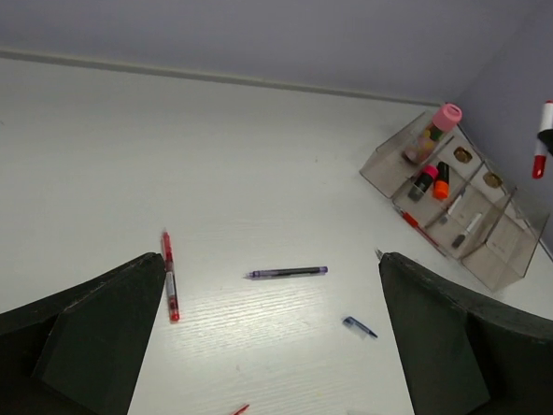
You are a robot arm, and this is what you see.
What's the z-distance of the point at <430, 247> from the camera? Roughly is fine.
The point at <430, 247> appears at a camera distance of 24 inches.

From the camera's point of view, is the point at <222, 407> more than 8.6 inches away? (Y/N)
Y

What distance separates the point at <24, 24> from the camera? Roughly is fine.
The point at <24, 24> lies at roughly 23 inches from the camera.

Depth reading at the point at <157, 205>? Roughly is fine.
The depth of the point at <157, 205> is 19 inches.

